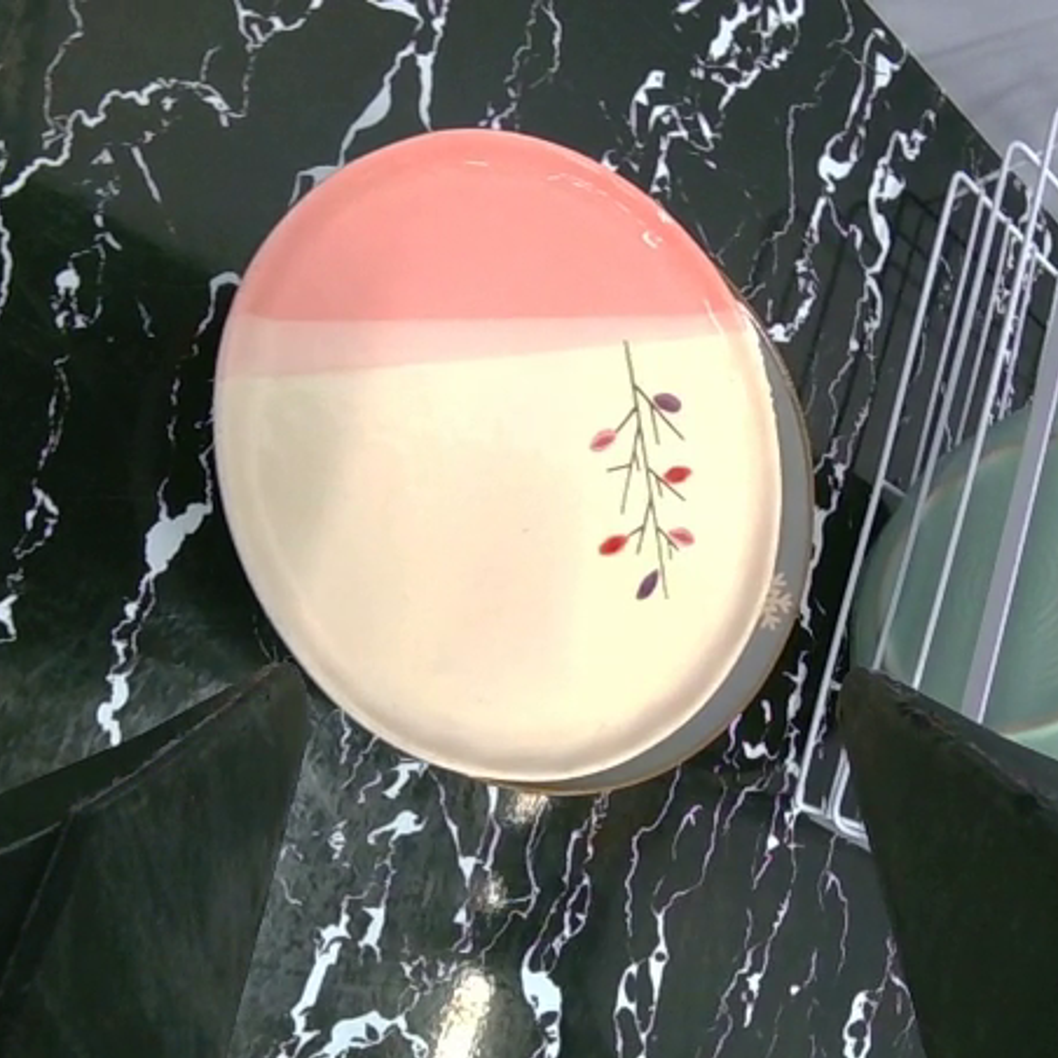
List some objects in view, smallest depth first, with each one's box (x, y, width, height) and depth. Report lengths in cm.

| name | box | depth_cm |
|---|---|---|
| pink and cream plate | [215, 131, 597, 658] | 29.4 |
| gray plate | [527, 330, 288, 466] | 34.8 |

